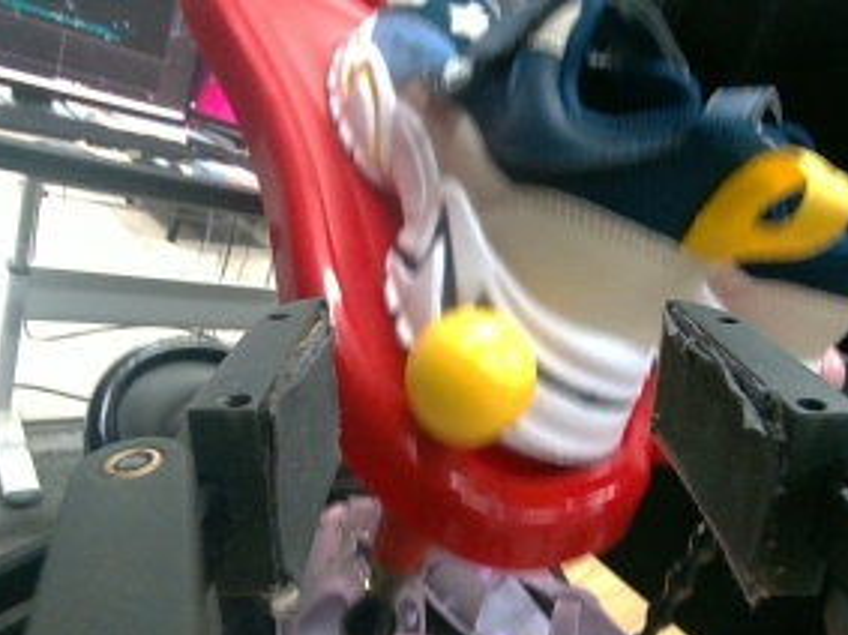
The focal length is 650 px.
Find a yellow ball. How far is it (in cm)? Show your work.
Pixel: (468, 375)
Opposite edges: (421, 424), (519, 327)
Size in pixels = sqrt((519 - 421)^2 + (424 - 327)^2) = 138 px
Real size ≈ 3.3 cm
Depth = focal length * real size / size in pixels = 650 * 3.3 / 138 = 15.5 cm
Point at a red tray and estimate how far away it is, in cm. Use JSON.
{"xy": [316, 226], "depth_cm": 19.3}
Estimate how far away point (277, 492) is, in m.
0.079
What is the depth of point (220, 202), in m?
1.042
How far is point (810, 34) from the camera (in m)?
1.268
